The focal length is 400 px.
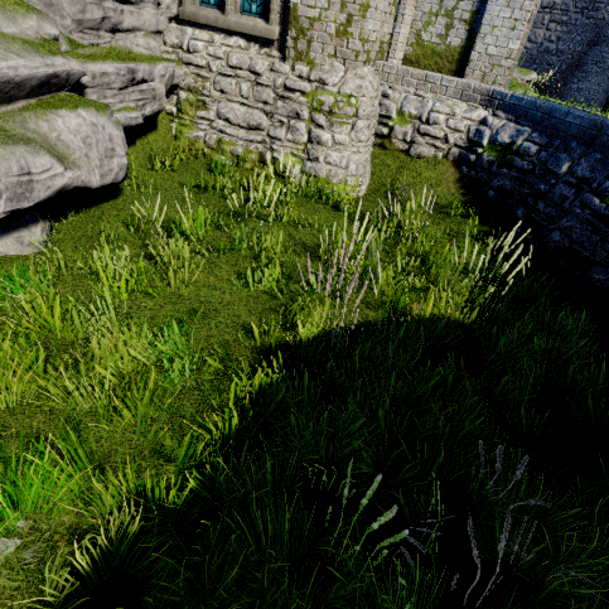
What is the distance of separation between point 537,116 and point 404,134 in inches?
108

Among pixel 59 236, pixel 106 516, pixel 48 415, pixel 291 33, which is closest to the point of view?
pixel 106 516

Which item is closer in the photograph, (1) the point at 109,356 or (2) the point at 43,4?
(1) the point at 109,356

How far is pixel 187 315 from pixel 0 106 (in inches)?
138

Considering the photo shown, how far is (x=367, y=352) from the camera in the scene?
4.74 m

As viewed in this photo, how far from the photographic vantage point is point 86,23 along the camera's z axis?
731 cm

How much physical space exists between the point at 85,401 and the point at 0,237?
3052mm

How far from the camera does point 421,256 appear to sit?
6.68m

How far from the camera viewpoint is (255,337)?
4.95 meters

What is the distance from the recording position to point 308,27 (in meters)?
8.06

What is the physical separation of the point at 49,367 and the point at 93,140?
3.54m

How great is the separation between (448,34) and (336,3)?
376cm

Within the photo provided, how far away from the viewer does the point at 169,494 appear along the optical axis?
326 cm

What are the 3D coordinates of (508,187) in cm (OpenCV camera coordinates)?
(410, -235, 787)

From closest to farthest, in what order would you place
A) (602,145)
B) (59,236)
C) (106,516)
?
(106,516) → (59,236) → (602,145)

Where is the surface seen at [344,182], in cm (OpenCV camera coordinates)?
(92, -275, 902)

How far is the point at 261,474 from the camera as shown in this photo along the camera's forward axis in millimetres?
3209

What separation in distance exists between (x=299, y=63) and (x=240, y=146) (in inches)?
88.4

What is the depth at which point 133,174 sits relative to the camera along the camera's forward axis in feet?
26.1

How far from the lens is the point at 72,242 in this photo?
604 centimetres

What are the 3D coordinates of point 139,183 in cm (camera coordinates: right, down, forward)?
(-321, -237, 805)

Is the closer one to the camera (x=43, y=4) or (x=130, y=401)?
(x=130, y=401)
